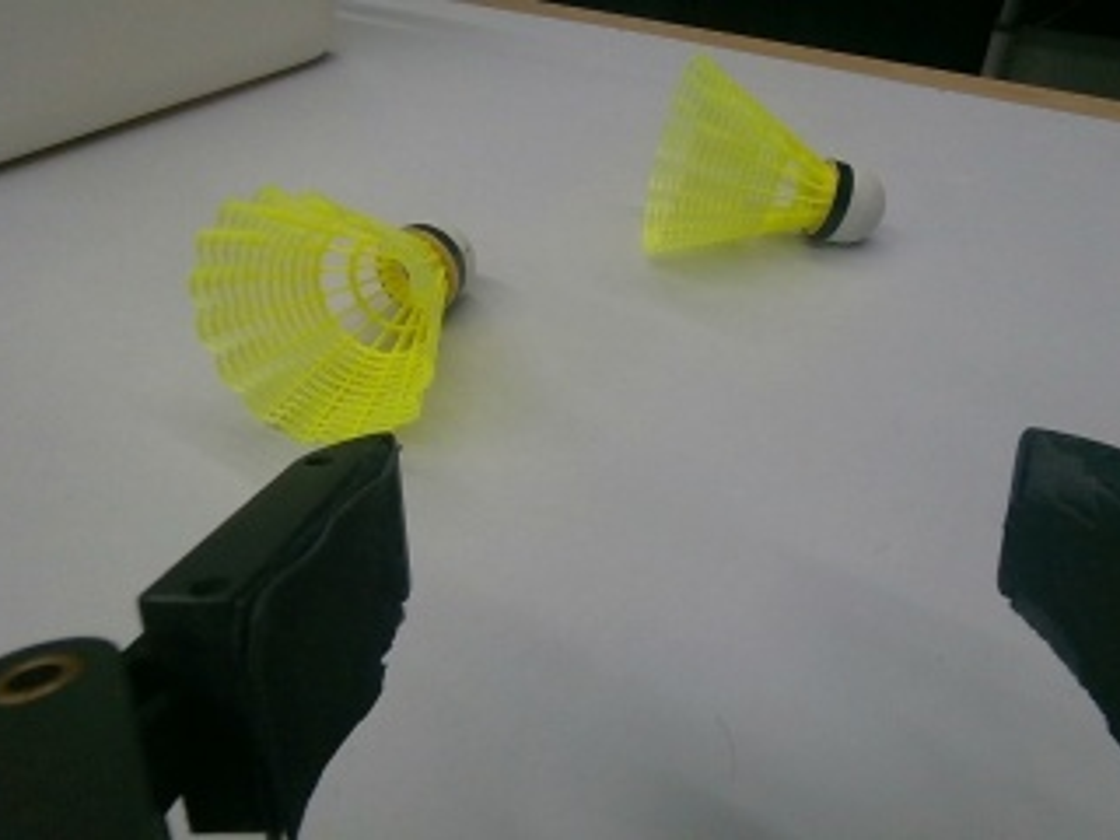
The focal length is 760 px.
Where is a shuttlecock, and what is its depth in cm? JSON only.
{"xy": [344, 383], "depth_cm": 20.7}
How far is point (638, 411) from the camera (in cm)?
20.5
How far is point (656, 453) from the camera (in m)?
0.193
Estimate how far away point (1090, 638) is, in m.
0.083
